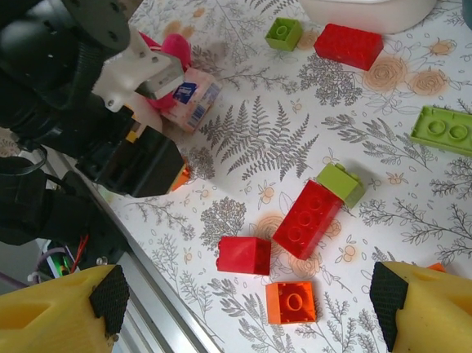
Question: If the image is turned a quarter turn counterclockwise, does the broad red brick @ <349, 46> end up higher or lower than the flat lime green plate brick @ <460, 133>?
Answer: lower

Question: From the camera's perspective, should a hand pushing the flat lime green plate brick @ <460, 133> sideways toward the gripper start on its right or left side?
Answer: right

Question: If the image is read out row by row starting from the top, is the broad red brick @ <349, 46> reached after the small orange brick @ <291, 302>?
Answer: no

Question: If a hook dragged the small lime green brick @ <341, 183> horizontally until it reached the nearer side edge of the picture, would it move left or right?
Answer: right

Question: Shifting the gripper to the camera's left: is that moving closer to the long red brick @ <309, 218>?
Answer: no

